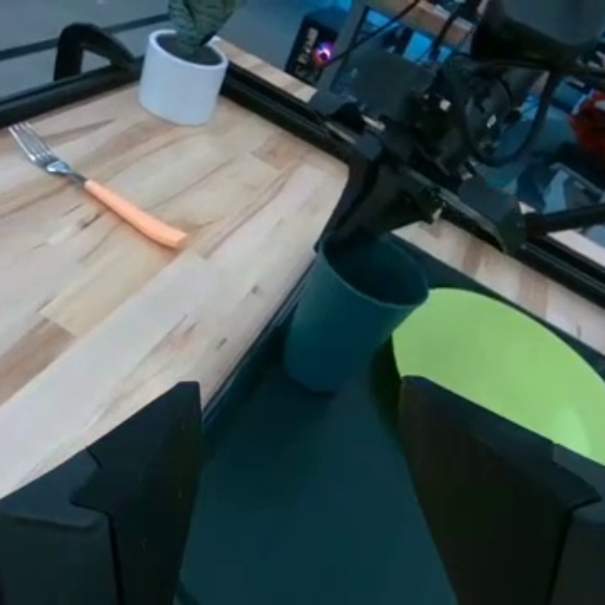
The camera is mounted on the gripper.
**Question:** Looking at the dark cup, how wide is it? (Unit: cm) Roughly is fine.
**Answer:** 7 cm

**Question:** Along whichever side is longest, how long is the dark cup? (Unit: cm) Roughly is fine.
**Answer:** 13 cm

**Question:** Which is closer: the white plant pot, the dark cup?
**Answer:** the dark cup

